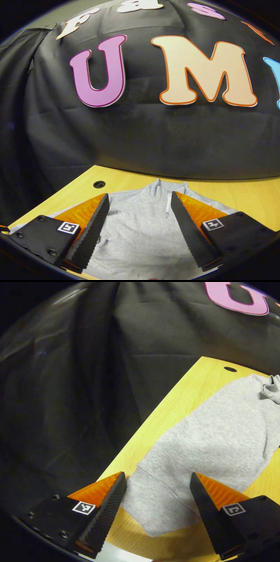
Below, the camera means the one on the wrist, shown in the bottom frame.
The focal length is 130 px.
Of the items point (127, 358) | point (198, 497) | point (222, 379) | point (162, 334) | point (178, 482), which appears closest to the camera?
point (198, 497)

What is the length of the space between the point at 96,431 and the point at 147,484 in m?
0.42

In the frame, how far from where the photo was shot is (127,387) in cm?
65.5

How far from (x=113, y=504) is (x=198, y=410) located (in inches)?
8.05

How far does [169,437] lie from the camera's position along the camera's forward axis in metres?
0.18

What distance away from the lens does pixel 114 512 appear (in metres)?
0.09

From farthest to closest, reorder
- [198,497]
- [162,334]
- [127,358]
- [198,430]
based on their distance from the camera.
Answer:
[127,358] → [162,334] → [198,430] → [198,497]

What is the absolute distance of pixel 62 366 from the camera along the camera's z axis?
29.0cm

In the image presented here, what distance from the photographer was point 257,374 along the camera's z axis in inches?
13.37

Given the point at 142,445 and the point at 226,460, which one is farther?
the point at 142,445

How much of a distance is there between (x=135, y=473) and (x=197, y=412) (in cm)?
15.3

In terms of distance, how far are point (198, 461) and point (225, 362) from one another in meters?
0.54

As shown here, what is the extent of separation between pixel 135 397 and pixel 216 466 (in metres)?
0.67

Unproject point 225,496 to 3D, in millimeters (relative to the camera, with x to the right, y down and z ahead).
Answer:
(66, 69, 72)

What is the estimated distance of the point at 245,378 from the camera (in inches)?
11.37

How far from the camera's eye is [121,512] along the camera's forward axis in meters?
0.11

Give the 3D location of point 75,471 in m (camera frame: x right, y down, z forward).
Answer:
(-0.268, 0.218, 0.445)

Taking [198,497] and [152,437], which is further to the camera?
[152,437]

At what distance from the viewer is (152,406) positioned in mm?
795

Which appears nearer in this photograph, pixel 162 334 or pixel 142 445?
pixel 142 445

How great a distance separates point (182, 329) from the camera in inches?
15.90

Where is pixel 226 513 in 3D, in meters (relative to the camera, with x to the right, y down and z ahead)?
(0.050, 0.064, 0.047)

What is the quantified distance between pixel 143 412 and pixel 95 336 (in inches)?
23.79
